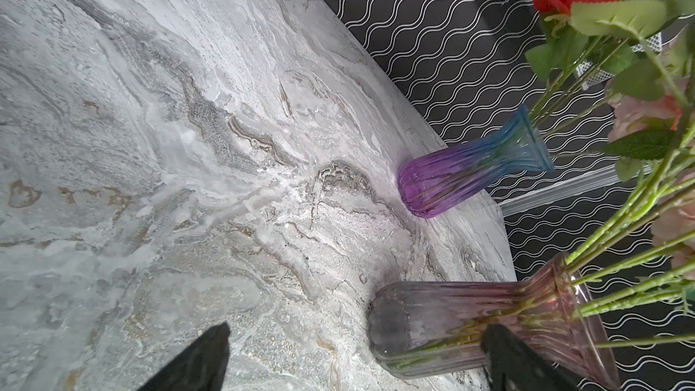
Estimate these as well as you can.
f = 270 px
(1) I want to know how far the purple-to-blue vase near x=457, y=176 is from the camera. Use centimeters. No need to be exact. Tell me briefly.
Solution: About 44cm from the camera.
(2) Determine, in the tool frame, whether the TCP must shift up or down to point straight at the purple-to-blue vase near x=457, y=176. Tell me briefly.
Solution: Shift down.
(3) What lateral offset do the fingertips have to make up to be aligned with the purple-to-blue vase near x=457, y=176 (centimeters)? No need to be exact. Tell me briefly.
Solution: 16cm right, approximately.
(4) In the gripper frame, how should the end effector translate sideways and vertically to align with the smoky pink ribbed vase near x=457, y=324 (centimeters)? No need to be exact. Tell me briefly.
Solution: Shift 10cm right and 14cm down.
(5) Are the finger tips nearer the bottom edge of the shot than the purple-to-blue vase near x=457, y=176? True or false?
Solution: True.
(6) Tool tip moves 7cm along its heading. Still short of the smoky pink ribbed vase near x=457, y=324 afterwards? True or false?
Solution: true
